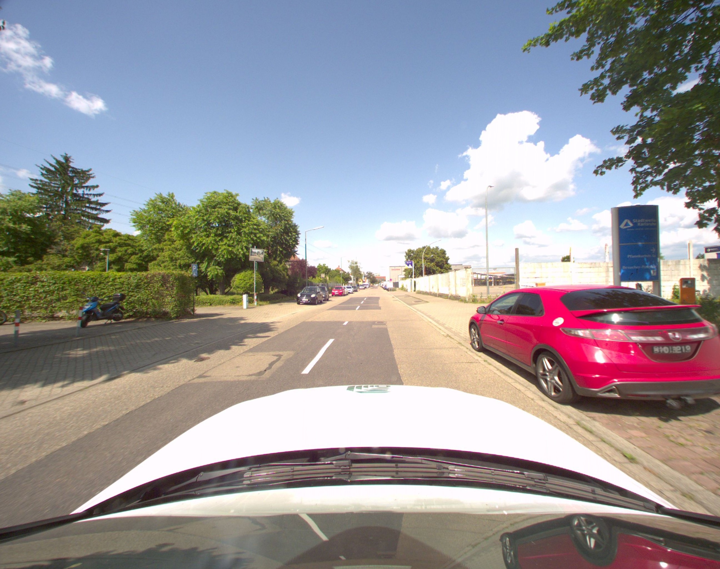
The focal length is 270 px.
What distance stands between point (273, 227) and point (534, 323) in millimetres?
27551

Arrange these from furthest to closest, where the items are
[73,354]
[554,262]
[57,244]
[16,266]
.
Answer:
[57,244], [16,266], [554,262], [73,354]

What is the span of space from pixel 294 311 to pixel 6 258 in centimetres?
2213

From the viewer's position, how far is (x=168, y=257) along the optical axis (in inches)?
828

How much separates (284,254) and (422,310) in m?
20.9

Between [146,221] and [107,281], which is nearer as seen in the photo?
[107,281]

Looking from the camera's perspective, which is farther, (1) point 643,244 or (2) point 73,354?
(1) point 643,244

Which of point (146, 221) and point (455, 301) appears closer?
point (455, 301)

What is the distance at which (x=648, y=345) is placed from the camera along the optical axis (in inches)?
114

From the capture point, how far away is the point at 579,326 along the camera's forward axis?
3.15m

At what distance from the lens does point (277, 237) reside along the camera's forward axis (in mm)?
28402

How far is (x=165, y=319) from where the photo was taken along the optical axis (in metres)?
12.2

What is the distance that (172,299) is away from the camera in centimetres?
1210

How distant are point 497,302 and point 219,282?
22209 millimetres

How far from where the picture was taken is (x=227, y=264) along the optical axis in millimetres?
21529

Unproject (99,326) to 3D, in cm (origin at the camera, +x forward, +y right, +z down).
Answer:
(1019, -1004, 163)

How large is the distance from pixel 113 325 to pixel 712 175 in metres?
17.4

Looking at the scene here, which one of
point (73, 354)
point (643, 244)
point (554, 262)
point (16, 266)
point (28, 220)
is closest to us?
point (73, 354)

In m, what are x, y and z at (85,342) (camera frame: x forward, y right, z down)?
(7.44, -7.73, 1.63)

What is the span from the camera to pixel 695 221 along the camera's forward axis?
681 centimetres

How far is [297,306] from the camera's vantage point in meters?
20.8

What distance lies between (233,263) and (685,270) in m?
29.6

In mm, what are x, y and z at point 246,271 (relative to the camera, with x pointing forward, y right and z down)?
(21353, -9405, -926)
